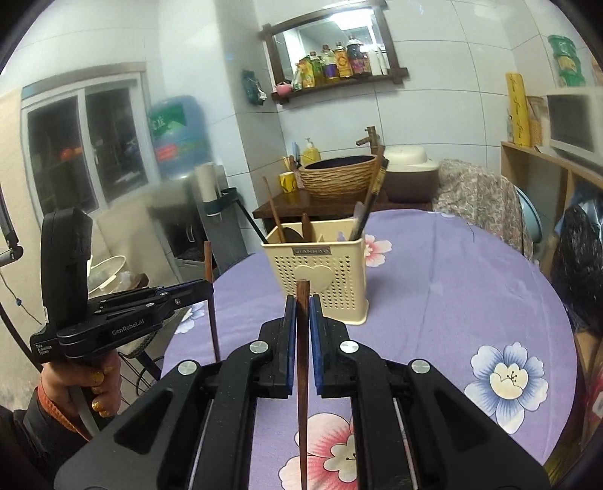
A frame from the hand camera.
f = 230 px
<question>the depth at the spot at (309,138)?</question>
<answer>approx. 1239 mm</answer>
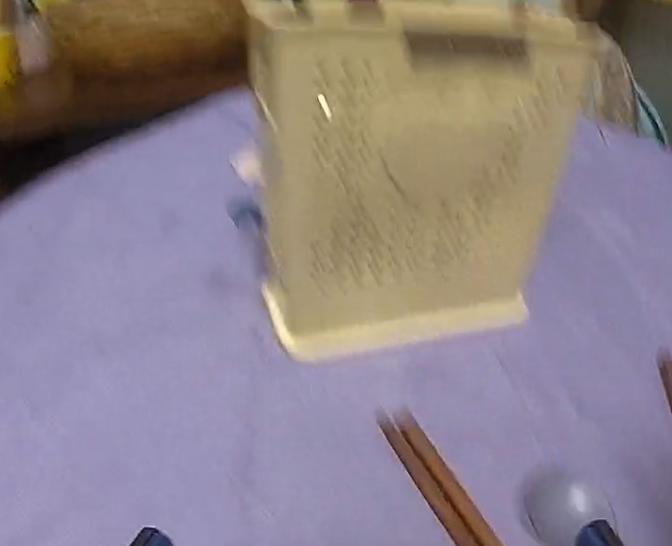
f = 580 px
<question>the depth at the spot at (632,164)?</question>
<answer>approx. 511 mm</answer>
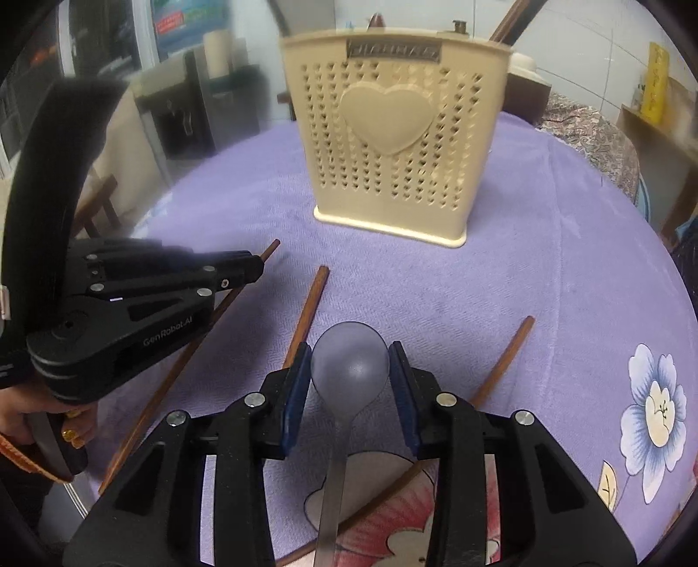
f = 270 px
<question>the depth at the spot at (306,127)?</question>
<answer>approx. 164 mm</answer>
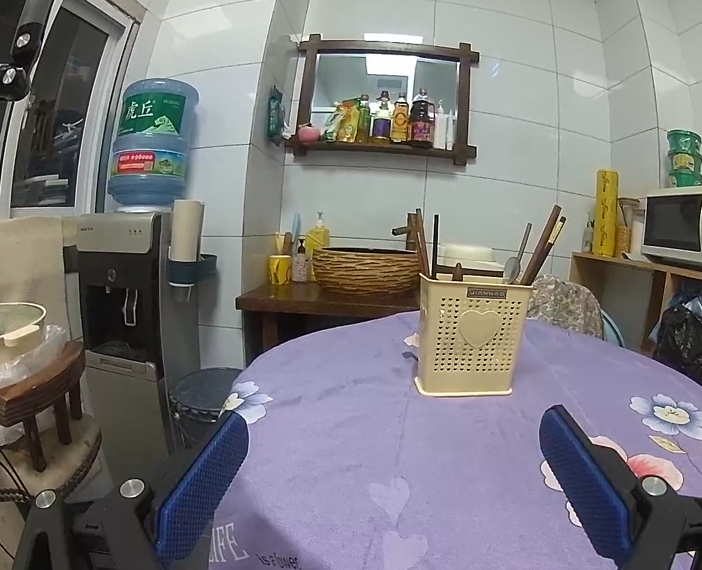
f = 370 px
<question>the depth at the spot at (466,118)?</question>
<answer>approx. 1360 mm</answer>
